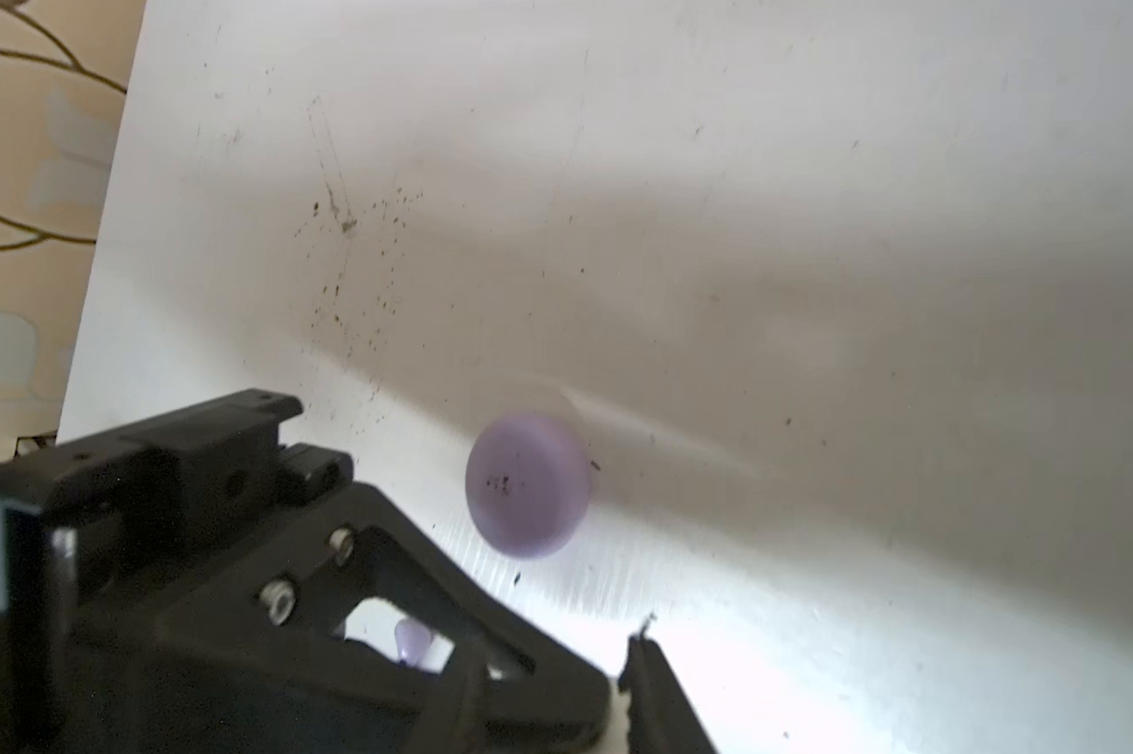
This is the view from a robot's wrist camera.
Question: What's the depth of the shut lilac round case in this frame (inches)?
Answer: 7.7

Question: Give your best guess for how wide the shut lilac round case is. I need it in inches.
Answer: 1.8

